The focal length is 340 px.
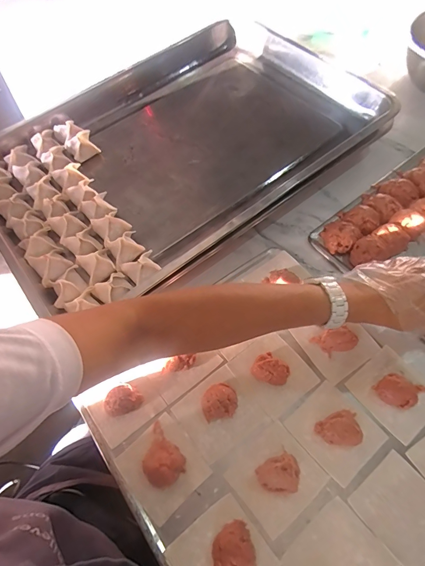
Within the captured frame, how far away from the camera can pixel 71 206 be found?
0.516 meters

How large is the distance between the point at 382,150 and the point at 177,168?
0.333 meters

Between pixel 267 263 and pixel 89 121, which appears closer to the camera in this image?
pixel 267 263

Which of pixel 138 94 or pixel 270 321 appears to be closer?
pixel 270 321

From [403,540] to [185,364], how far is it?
0.273 meters

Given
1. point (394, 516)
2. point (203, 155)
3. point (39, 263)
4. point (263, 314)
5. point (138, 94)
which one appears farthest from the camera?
point (138, 94)

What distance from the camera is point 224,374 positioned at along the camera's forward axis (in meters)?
0.401

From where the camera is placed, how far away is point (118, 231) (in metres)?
0.476

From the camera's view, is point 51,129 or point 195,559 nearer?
point 195,559

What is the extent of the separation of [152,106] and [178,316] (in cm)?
49.9

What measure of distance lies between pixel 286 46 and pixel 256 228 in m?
0.356

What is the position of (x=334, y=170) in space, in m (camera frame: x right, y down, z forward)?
(0.193, -0.178, 0.551)

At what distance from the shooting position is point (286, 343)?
1.367 feet

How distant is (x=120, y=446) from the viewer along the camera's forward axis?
0.360m

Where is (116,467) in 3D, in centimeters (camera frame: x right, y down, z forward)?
(-10.4, 20.0, 35.0)

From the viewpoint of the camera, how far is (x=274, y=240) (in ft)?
1.635

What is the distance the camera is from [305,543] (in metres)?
0.316

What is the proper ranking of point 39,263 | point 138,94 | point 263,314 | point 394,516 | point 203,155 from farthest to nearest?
point 138,94 → point 203,155 → point 39,263 → point 394,516 → point 263,314

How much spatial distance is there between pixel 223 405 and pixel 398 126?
547 mm

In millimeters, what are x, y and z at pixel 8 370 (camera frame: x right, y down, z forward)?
(-117, 51, 186)

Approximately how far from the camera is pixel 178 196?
20.40 inches

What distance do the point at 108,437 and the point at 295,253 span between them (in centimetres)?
33.8

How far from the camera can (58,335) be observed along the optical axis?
0.219m
